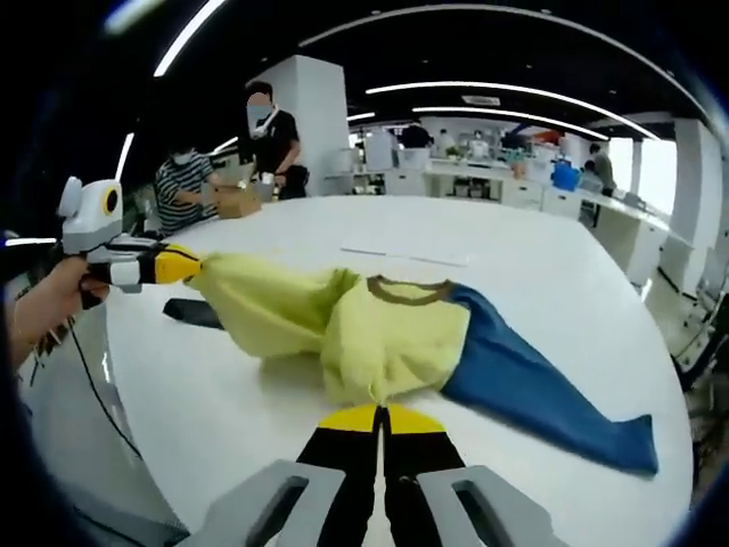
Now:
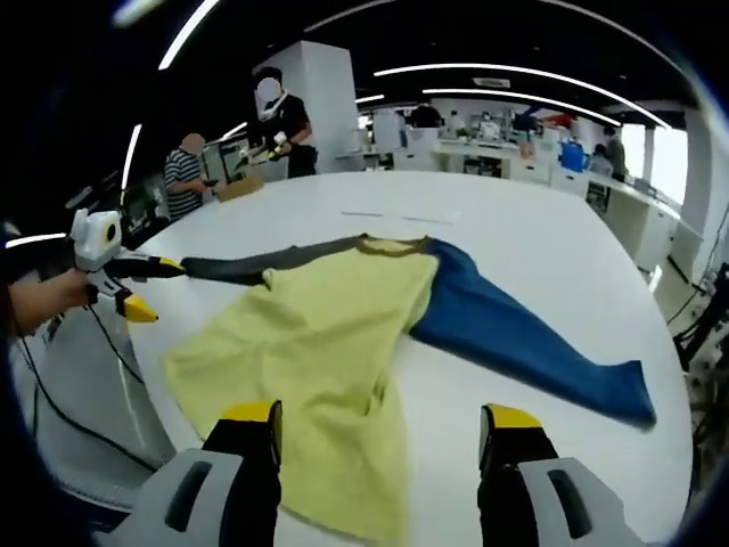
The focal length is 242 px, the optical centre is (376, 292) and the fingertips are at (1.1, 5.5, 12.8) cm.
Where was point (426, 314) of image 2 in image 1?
[458, 370]
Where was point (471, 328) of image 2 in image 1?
[500, 386]
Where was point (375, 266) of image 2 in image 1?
[402, 316]
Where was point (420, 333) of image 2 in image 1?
[452, 390]
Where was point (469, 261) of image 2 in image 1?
[495, 313]
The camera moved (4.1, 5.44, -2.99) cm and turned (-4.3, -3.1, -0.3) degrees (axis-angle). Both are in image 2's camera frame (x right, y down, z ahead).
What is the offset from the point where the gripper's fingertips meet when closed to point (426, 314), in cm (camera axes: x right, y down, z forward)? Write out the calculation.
Same point in image 1: (458, 370)
Lens distortion: too large to triangulate
Depth ≈ 26.6 cm
Right of the camera ≈ 5.7 cm
Down from the camera ≈ 2.5 cm
From the fingertips = (right, down, depth) − fingertips = (5.7, 2.5, 26.6) − (1.1, 5.5, 12.8) = (4.6, -3.0, 13.8) cm
Between the fingers? no
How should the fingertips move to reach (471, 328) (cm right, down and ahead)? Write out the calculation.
Same point in image 1: (500, 386)
Lens distortion: too large to triangulate
Depth ≈ 23.9 cm
Right of the camera ≈ 10.0 cm
Down from the camera ≈ 3.8 cm
From the fingertips = (right, down, depth) − fingertips = (10.0, 3.8, 23.9) − (1.1, 5.5, 12.8) = (8.9, -1.7, 11.1) cm
Between the fingers? no
